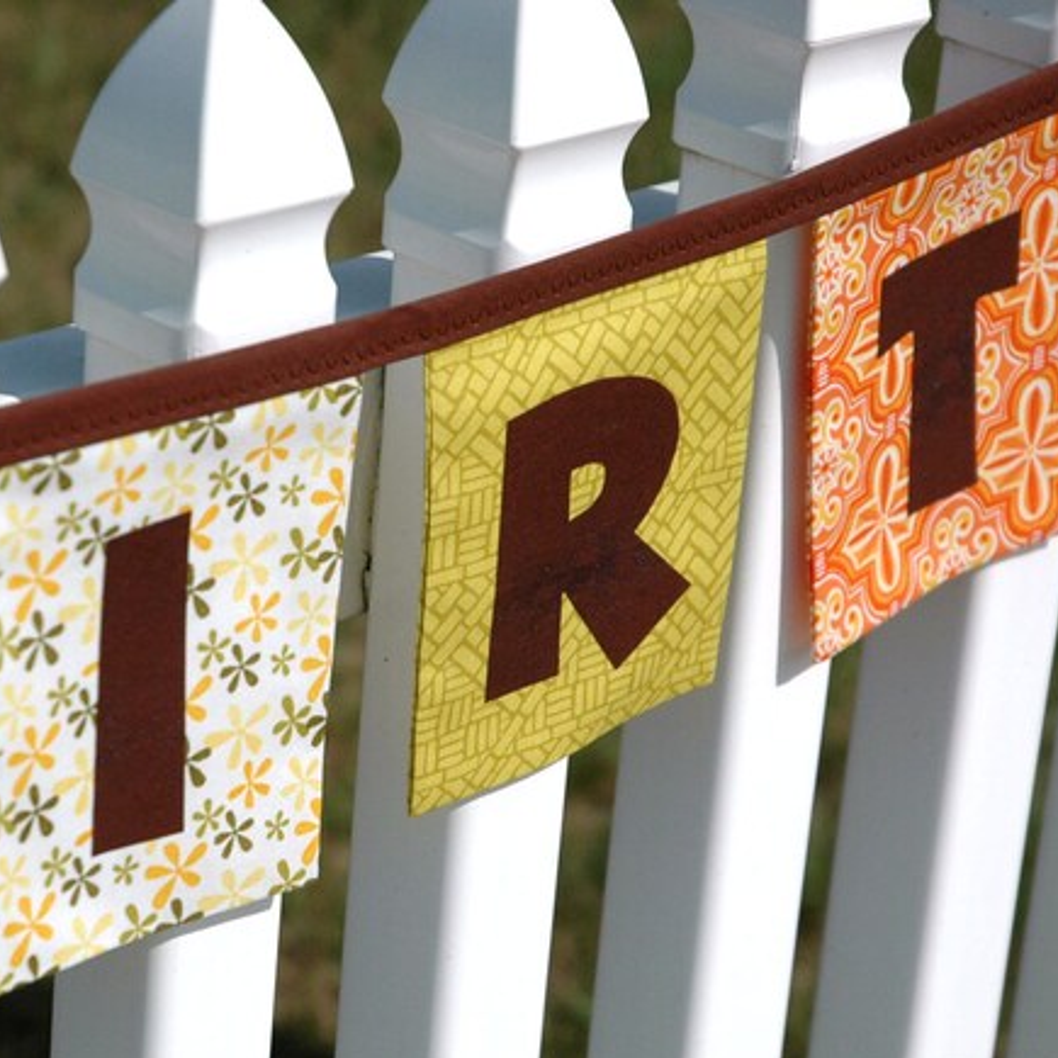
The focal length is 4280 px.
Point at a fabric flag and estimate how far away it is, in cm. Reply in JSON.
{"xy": [147, 682], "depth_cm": 135.8}
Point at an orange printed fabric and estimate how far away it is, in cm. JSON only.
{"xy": [952, 373], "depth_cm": 157.4}
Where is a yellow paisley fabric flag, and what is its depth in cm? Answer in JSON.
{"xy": [580, 521], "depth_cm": 145.1}
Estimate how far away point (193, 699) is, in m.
1.373
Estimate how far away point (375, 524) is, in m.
1.440
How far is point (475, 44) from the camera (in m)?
1.426
